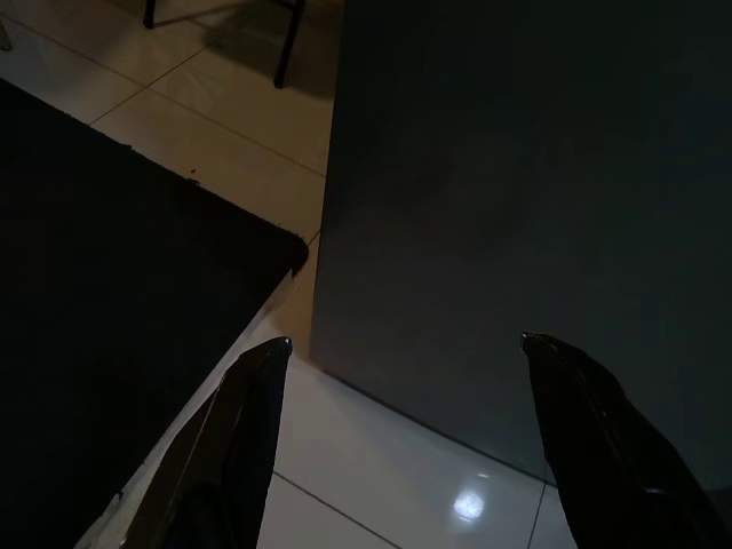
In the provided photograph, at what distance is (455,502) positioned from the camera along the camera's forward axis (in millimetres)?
726

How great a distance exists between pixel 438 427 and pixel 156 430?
446mm

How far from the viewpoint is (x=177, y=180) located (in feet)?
3.167

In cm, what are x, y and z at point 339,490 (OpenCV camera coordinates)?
(-4.0, 34.2, 71.0)

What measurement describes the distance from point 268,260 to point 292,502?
0.431m

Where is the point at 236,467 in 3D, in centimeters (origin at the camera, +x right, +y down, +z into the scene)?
(-2.0, 3.2, 7.3)

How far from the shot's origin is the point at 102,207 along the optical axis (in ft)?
2.957

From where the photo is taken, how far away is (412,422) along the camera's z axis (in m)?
0.784

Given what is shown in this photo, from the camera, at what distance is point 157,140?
1016 millimetres

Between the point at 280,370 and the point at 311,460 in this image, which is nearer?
the point at 280,370

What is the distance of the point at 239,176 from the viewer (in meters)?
0.997

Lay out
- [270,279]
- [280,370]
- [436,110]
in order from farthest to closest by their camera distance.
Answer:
[270,279]
[436,110]
[280,370]

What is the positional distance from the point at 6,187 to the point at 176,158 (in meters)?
0.317

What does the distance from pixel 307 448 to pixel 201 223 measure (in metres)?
0.480

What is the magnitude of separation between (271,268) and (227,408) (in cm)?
82.8

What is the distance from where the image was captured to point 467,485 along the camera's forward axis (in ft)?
2.432

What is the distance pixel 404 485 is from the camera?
2.394ft

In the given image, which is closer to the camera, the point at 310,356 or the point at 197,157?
the point at 310,356

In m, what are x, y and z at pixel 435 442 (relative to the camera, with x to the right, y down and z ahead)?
(0.119, 0.292, 0.774)

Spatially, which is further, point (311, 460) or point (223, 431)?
point (311, 460)

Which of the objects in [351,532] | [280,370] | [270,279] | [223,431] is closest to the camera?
[223,431]

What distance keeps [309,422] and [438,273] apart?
441mm

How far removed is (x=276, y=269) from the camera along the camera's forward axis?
2.928 ft
